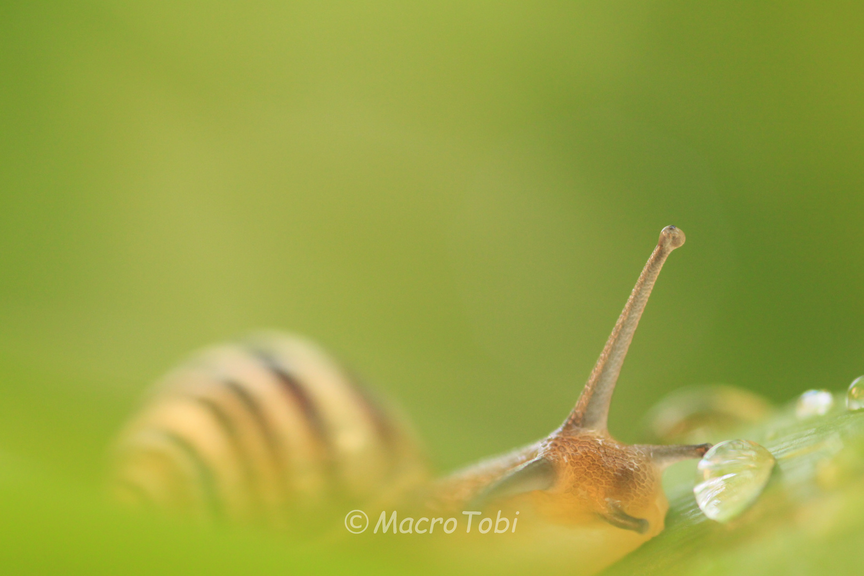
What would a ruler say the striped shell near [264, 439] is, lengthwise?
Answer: Around 18 millimetres
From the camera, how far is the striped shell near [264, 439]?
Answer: Around 52 millimetres
